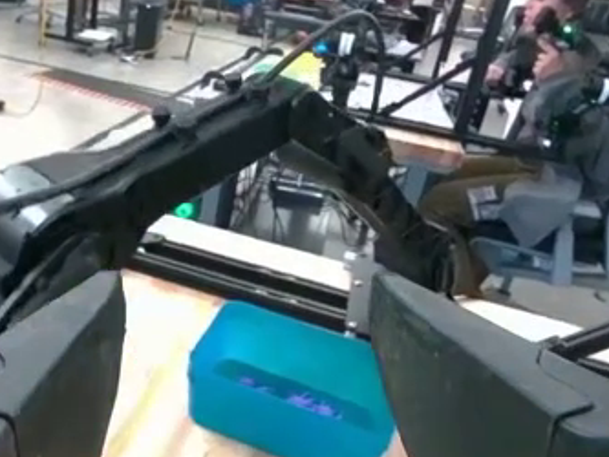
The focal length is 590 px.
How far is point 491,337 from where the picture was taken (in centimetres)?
8.4

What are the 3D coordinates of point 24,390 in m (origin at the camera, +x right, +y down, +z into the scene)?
(-0.030, 0.017, 0.059)

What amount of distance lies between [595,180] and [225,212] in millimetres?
1149

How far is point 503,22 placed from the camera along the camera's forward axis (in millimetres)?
1694

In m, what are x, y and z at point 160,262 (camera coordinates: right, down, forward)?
(-0.191, 0.045, 0.765)

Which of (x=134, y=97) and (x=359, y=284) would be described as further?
(x=134, y=97)

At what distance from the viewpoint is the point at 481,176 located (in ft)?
5.861

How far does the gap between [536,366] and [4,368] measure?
6.2 centimetres

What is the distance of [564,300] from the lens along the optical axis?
9.954 feet

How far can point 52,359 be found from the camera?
2.61 inches

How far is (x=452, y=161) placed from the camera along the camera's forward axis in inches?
67.50

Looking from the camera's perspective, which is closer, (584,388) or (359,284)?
(584,388)

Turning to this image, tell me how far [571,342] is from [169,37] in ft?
19.099

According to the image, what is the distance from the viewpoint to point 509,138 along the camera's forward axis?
1867 millimetres

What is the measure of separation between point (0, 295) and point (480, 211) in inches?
64.18

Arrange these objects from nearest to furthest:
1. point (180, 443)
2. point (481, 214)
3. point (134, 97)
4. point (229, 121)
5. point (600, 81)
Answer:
point (229, 121) < point (180, 443) < point (600, 81) < point (481, 214) < point (134, 97)

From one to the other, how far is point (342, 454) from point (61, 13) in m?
6.606

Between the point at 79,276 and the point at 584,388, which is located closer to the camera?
the point at 584,388

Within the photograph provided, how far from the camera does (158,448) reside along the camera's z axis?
508 mm

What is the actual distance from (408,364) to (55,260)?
22.2 cm

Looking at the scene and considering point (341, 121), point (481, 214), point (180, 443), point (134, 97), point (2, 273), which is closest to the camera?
point (2, 273)

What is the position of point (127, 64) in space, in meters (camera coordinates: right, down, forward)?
(-1.740, -1.610, 5.565)

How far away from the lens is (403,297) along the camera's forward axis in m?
0.096
